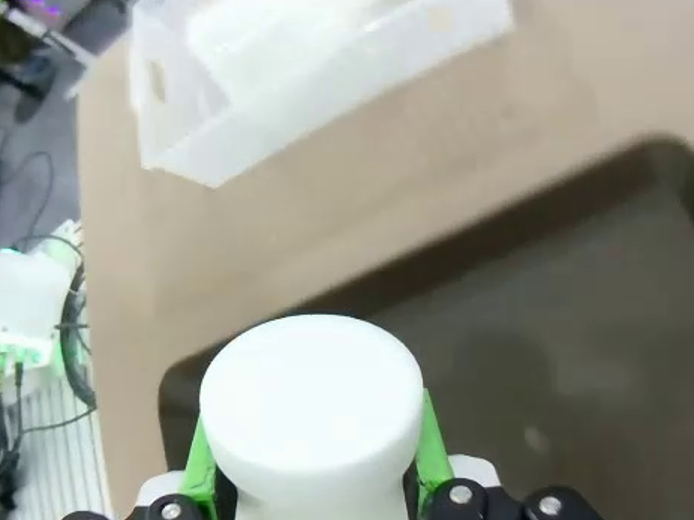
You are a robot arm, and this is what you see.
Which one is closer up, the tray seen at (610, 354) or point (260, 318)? tray seen at (610, 354)
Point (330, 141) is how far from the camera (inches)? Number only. 15.5
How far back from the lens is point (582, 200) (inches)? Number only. 11.0
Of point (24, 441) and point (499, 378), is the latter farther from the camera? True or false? false
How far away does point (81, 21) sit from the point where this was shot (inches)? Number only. 98.6
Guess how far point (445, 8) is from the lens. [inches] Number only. 12.0
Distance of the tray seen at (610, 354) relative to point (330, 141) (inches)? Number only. 9.5
